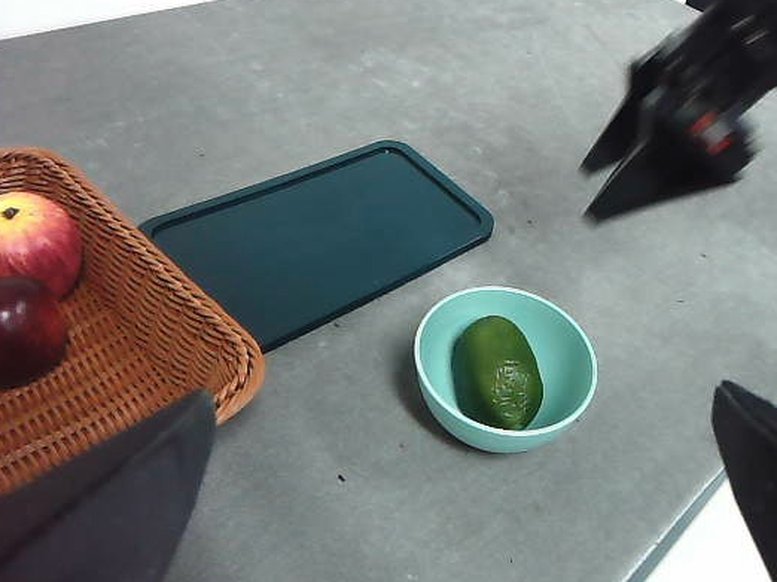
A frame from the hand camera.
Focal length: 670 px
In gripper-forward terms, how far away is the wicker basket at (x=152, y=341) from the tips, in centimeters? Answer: Close to 29.2 cm.
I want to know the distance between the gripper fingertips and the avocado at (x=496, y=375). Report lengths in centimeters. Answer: 32.5 cm from the fingertips.
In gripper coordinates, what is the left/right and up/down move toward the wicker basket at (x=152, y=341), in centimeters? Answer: The in-plane displacement from the gripper axis to the wicker basket at (x=152, y=341) amounts to 20.8 cm to the left and 14.8 cm down.
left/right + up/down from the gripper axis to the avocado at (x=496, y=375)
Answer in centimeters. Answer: Aligning the claw with the avocado at (x=496, y=375) in the gripper's own frame takes 1.8 cm to the right and 16.6 cm down.
